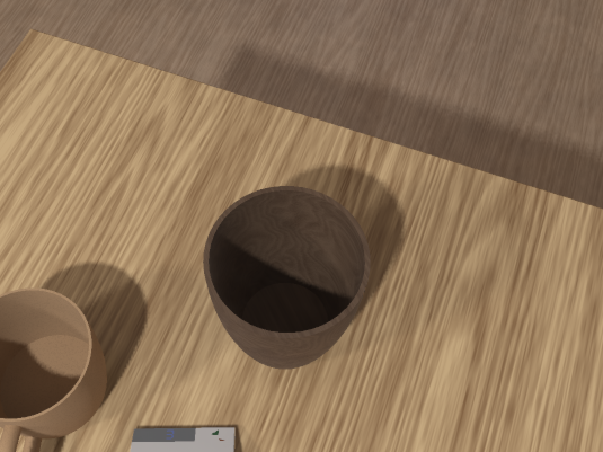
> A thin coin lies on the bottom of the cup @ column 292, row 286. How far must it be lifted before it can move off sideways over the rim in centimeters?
10.5
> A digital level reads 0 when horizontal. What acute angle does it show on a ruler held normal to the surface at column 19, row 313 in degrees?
2
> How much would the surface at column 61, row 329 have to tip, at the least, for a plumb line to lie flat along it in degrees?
10
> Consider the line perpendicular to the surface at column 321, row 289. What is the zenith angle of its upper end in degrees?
76
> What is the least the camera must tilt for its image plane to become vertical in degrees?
63
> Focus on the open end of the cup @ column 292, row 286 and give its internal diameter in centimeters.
8.7
